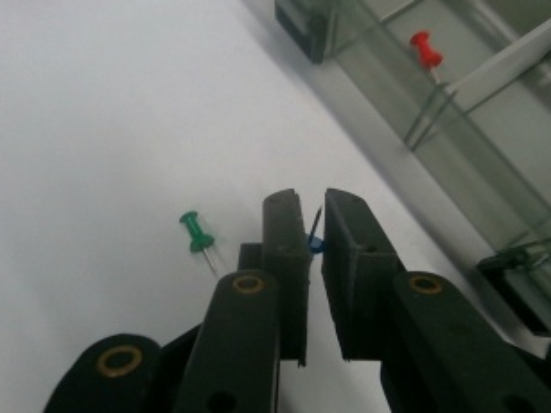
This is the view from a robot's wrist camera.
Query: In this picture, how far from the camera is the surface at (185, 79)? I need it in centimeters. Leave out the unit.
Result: 15.6
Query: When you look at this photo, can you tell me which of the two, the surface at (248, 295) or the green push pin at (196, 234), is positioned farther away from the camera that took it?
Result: green push pin at (196, 234)
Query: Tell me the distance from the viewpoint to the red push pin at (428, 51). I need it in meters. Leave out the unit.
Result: 0.146
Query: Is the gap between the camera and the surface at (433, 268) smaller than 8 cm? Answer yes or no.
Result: no
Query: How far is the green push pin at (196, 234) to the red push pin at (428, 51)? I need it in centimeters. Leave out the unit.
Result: 10.9
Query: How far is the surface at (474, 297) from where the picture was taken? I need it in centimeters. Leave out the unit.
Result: 12.9
